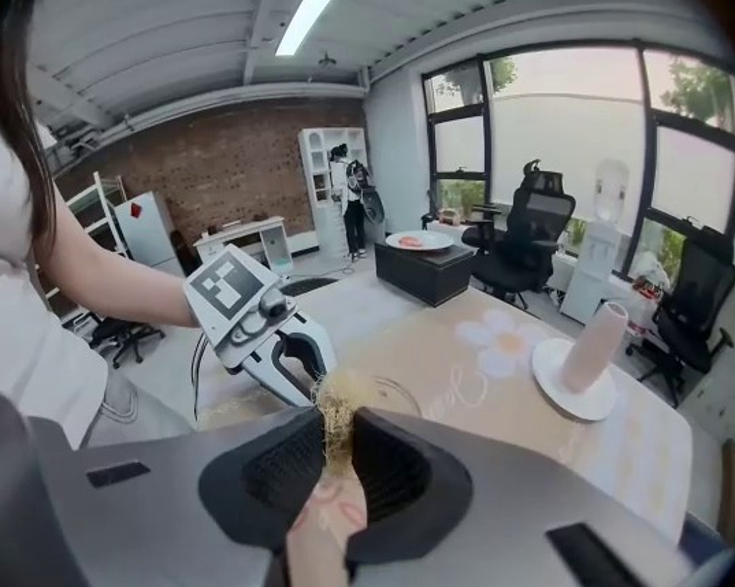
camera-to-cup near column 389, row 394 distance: 0.8 ft
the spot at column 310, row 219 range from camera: 10.4 ft
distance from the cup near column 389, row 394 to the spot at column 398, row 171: 11.1 ft
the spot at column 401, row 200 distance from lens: 10.3 ft
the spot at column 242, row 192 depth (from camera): 8.0 ft
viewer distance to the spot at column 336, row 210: 9.3 ft
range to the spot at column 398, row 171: 9.6 ft
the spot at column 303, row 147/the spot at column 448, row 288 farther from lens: The spot at column 303, row 147
